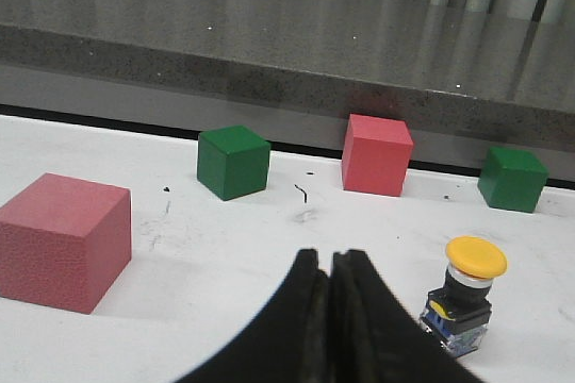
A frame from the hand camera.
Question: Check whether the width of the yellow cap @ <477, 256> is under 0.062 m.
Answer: yes

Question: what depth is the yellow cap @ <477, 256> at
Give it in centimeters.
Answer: 32.6 cm

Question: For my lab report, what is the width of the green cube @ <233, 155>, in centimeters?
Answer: 6.6 cm

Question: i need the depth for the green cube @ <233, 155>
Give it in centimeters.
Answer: 45.7 cm

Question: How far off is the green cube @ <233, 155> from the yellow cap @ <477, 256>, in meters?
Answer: 0.230 m

